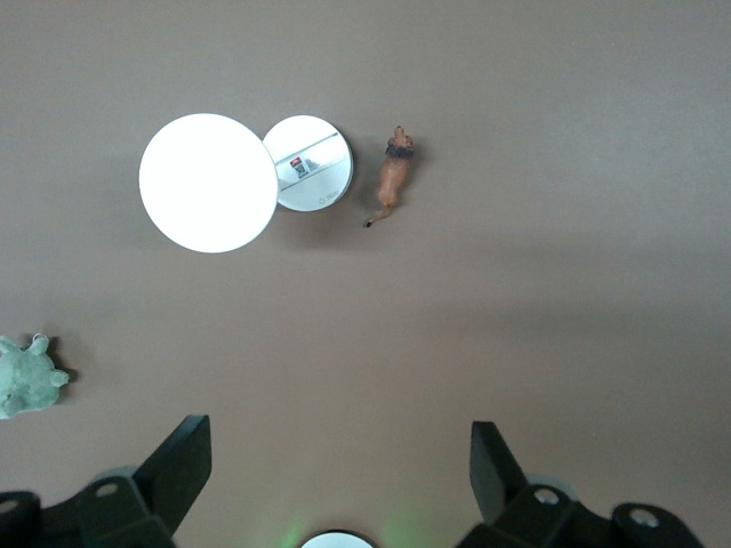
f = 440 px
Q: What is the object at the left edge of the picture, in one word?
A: Toy
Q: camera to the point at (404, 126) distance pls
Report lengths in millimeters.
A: ~572mm
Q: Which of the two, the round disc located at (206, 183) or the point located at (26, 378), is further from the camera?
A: The point located at (26, 378)
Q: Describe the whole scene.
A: A camera looks down at a plain greyish-beige surface, with two black gripper fingers coming in from the bottom corners. Near the top are two white round objects and a small brown animal figure with a tail, and a pale green toy sits at the left edge. Part of another white round object shows at the bottom edge.
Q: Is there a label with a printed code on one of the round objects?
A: Yes, on the smaller one near the top.
